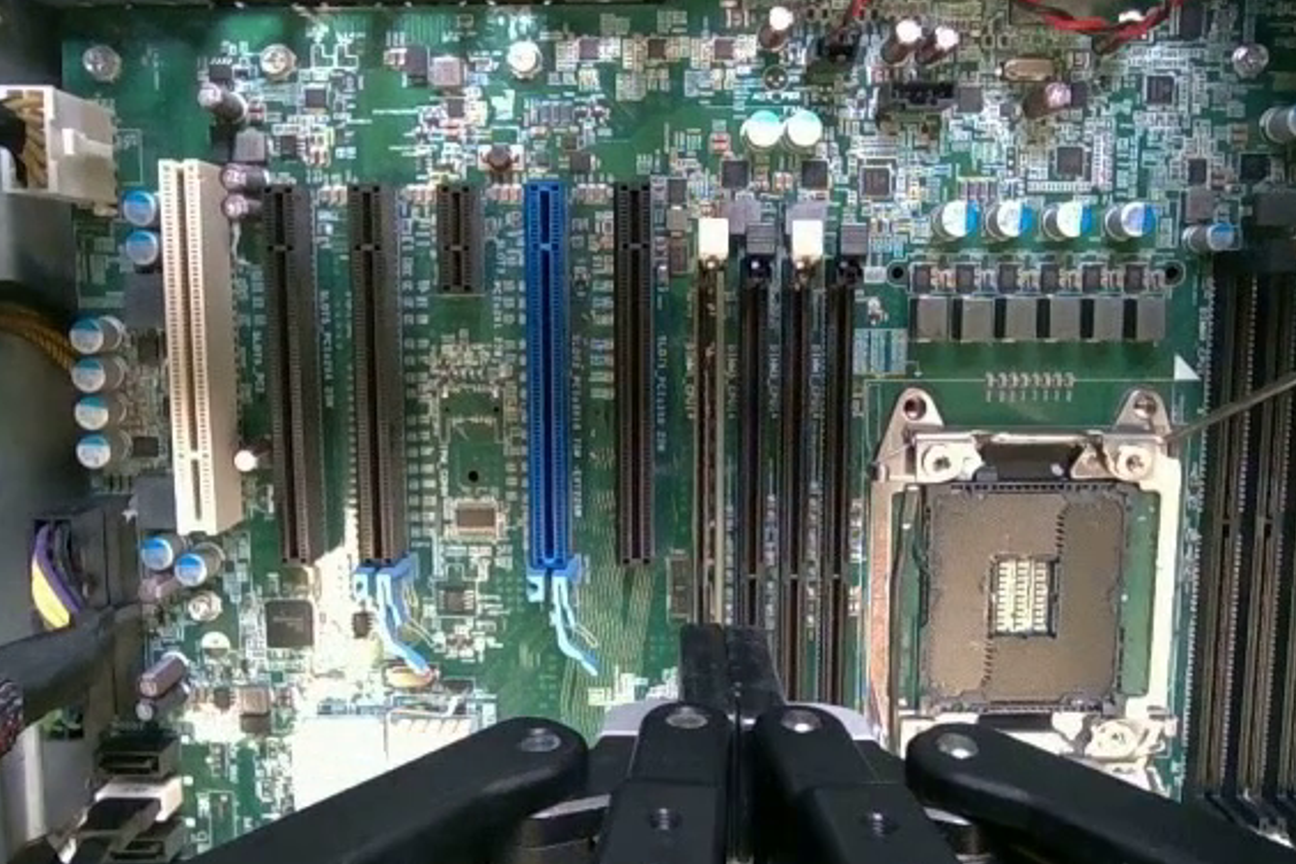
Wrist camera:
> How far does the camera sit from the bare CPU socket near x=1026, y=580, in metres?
0.221 metres.
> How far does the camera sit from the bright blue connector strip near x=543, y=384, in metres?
0.212 metres.
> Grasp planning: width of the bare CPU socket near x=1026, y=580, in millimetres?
48 millimetres.
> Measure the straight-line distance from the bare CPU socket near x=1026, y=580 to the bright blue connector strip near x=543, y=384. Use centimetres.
12.7 centimetres.
